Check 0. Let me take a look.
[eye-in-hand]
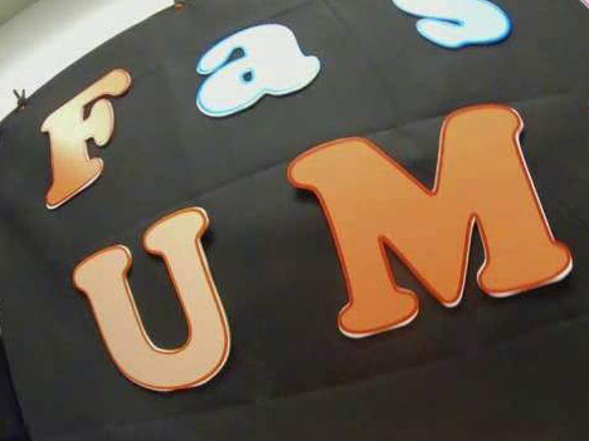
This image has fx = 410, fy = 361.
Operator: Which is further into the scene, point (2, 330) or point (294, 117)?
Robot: Point (2, 330)
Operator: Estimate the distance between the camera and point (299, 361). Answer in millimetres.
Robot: 587 mm
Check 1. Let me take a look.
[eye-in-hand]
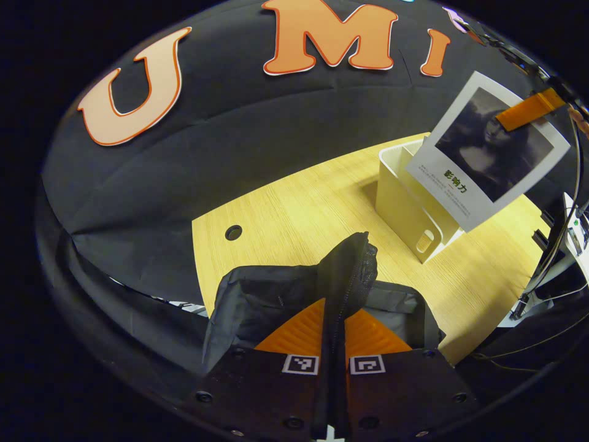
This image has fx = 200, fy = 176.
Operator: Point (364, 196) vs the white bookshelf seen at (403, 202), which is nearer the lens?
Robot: The white bookshelf seen at (403, 202)
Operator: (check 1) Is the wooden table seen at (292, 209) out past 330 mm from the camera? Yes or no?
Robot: Yes
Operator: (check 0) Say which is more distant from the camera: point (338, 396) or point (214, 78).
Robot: Point (214, 78)
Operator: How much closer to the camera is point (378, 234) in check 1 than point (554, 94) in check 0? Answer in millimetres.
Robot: 85 mm
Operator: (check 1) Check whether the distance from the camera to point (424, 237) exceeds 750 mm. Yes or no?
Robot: No
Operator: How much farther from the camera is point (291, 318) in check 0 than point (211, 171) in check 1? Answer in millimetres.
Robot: 81 mm
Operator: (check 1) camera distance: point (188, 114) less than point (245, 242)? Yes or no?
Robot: Yes
